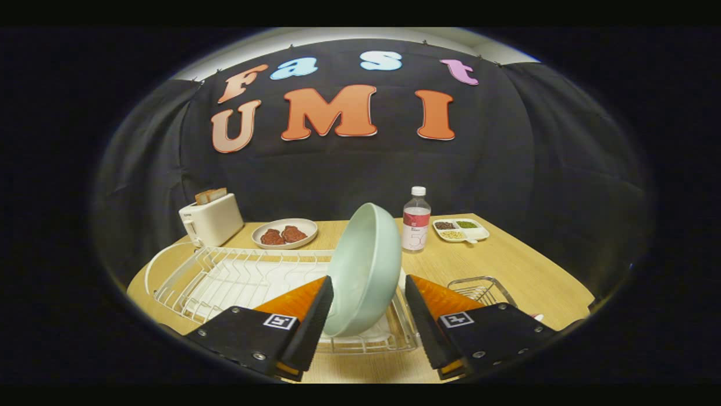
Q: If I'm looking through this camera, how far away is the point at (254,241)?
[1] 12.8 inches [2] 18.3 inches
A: 2
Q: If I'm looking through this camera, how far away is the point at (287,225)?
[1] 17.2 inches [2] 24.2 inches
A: 2
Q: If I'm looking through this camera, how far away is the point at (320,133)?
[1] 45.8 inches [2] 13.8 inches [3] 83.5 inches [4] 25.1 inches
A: 4
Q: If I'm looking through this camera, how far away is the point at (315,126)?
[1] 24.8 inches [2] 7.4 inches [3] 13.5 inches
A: 1
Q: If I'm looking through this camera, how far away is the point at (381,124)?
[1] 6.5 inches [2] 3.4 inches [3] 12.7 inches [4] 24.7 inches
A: 4
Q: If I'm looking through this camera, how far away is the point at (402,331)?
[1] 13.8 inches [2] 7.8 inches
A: 2
